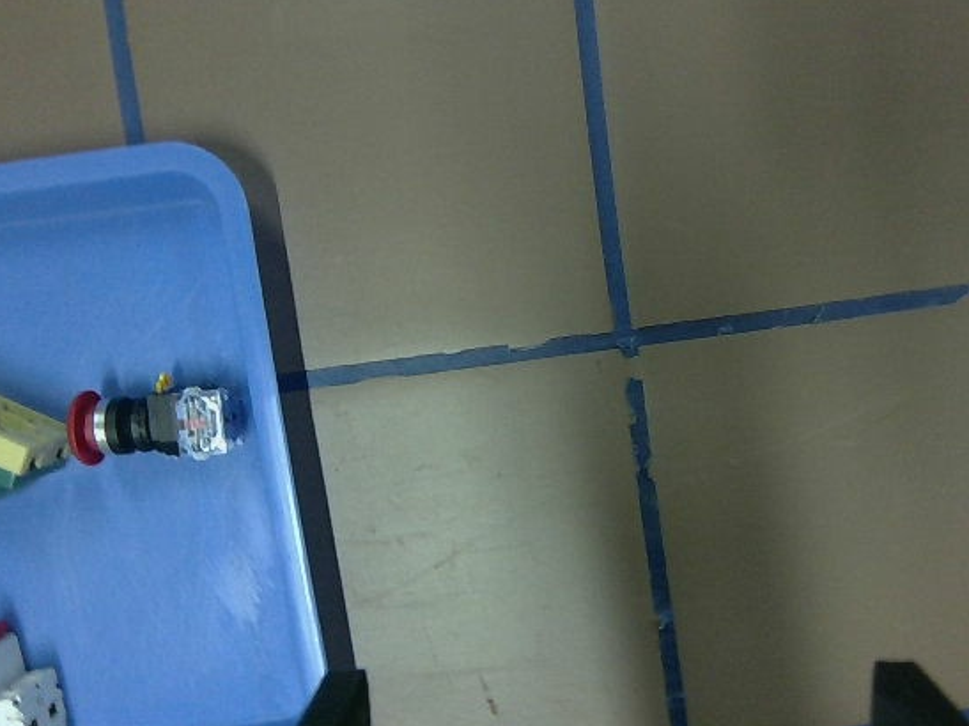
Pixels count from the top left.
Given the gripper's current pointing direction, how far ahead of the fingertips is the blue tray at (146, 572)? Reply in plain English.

Ignoring sideways offset, the blue tray is ahead of the fingertips along the approach axis by 0.279 m.

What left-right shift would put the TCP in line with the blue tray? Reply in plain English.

Relative to the jaws, the side-to-side position of the blue tray is 0.235 m left.

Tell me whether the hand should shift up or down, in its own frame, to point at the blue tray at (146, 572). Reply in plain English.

In the end effector's frame, the vertical direction toward the blue tray at (146, 572) is down.

